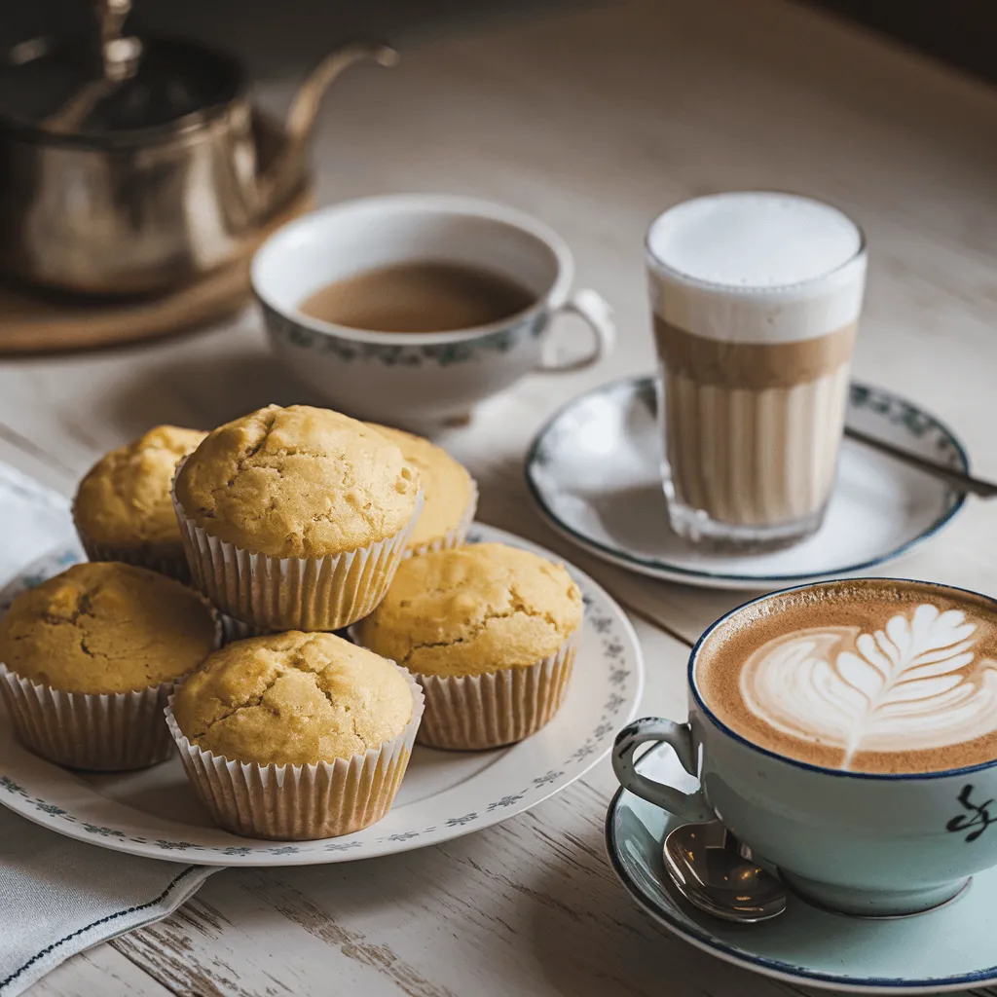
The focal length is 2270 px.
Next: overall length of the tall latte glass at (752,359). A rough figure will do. 117 mm
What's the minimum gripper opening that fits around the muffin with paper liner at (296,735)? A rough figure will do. 66 mm
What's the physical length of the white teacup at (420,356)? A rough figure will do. 130 mm
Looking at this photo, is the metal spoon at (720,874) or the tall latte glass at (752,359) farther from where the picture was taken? the tall latte glass
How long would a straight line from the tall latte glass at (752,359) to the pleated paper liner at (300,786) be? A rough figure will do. 222 mm
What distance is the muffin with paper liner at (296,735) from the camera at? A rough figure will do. 614 mm
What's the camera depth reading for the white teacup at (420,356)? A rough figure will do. 804 mm
